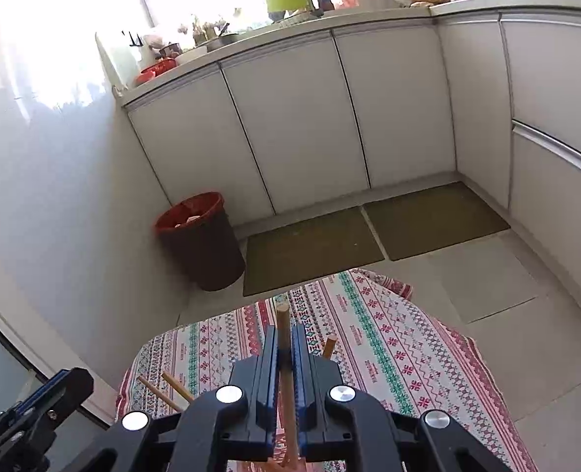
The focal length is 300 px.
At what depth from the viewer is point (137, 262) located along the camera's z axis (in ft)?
2.857

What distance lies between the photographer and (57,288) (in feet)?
1.688

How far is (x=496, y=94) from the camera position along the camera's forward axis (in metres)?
0.685

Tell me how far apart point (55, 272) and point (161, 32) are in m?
1.395

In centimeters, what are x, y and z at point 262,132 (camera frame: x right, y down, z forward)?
(-10.2, -38.2, 106.2)

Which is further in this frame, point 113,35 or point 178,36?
point 178,36

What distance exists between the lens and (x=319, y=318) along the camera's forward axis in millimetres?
497

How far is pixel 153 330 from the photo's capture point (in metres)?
0.843

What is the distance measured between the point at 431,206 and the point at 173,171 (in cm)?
103.9

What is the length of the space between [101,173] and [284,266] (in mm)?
706

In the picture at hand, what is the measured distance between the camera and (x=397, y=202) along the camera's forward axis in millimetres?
1217

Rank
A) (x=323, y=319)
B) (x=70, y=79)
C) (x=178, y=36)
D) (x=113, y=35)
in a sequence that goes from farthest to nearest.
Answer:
(x=178, y=36) > (x=113, y=35) > (x=70, y=79) > (x=323, y=319)

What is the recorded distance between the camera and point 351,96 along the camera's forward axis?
998mm

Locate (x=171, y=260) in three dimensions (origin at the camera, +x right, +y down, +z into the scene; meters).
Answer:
(-0.454, 0.088, 1.092)

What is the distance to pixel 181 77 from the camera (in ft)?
3.046

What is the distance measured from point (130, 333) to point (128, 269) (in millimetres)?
197

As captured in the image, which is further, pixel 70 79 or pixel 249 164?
pixel 249 164

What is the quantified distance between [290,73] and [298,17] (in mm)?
538

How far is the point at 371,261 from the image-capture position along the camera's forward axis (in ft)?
3.246

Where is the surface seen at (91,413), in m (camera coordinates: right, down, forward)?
(-0.362, 0.312, 0.387)

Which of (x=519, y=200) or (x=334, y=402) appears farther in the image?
(x=519, y=200)

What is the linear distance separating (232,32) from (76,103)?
869 millimetres

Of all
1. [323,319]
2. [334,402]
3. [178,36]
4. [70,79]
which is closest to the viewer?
[334,402]
